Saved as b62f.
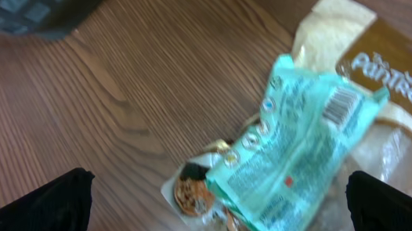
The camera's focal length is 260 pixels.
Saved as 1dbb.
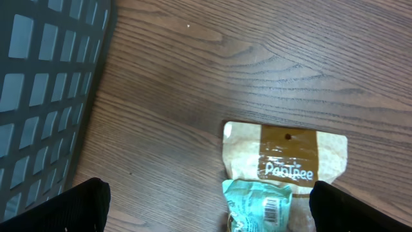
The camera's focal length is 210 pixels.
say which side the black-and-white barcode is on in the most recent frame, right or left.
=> right
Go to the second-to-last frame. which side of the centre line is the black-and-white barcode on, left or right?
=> right
